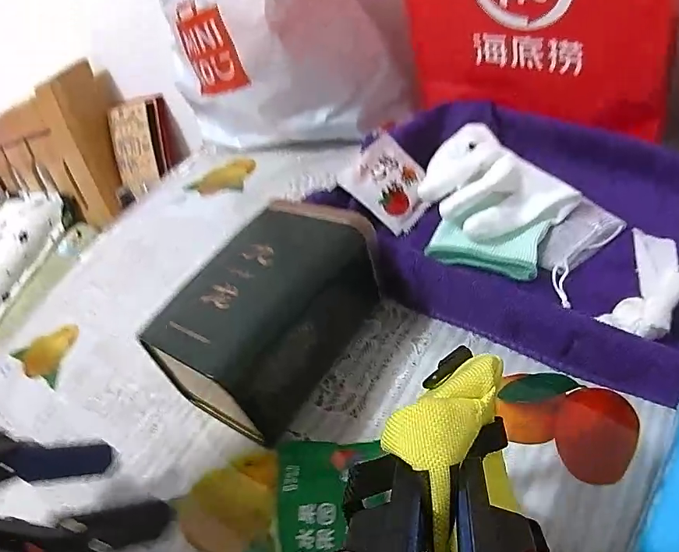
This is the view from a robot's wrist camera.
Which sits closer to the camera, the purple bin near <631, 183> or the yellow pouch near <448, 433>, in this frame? the yellow pouch
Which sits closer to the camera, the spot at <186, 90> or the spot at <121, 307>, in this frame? the spot at <121, 307>
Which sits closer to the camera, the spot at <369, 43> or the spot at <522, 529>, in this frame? the spot at <522, 529>
